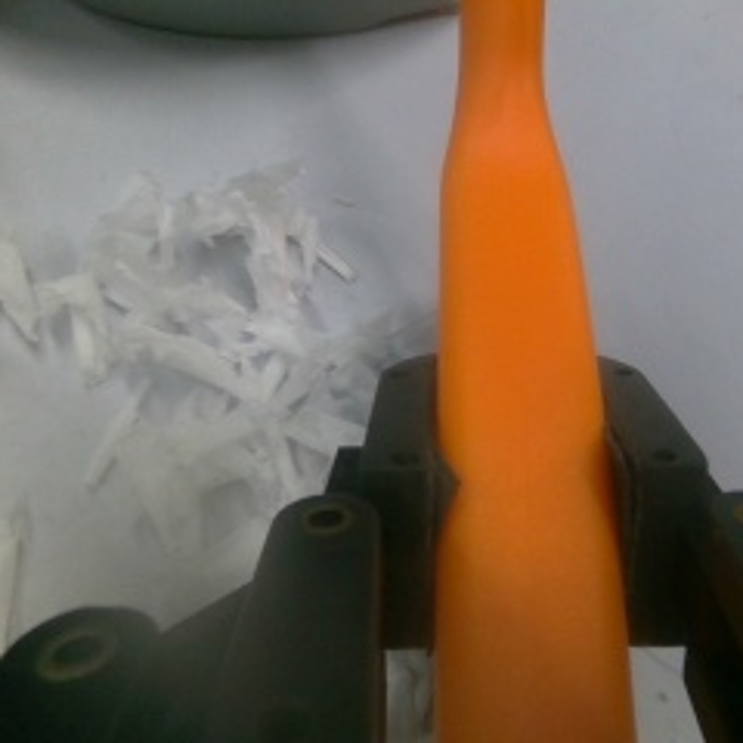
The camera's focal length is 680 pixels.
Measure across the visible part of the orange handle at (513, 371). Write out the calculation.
Real span ≈ 2.1 cm
Opposite edges: (441, 371), (595, 371)
Apparent span = 595 - 441 = 154 px
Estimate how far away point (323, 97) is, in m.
0.214
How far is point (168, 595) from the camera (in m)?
0.141
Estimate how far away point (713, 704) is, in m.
0.067
